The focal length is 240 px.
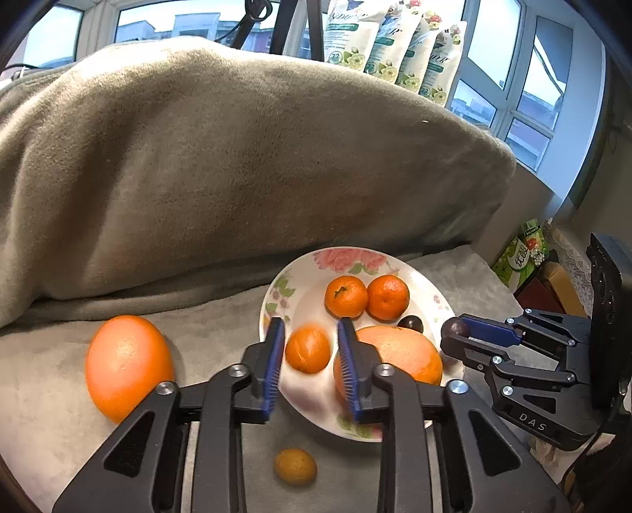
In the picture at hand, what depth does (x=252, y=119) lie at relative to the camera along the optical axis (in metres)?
0.11

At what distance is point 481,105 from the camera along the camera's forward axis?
3.485ft

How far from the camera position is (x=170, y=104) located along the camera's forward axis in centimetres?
9.6

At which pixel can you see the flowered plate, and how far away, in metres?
(300, 300), 0.200 metres

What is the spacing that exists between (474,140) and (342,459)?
1.078 feet

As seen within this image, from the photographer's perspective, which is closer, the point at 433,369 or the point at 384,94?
the point at 433,369

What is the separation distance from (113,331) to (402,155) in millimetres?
248

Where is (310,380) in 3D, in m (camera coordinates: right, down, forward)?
(-0.001, 0.082, 0.154)

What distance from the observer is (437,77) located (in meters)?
0.30

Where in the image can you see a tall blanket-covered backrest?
(236, 157)

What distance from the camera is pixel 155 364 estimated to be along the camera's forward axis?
0.363ft

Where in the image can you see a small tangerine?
(307, 349)

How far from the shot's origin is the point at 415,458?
0.04 metres

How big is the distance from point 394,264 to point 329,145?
14.1 centimetres

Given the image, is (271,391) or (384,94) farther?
(384,94)

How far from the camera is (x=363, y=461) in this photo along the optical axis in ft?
0.41

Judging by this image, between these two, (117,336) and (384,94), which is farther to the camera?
(384,94)

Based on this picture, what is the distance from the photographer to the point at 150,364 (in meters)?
0.11

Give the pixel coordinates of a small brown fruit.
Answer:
[296,466]

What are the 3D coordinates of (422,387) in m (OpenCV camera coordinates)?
(0.038, 0.043, 0.069)

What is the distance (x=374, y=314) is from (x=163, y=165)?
20.0 cm
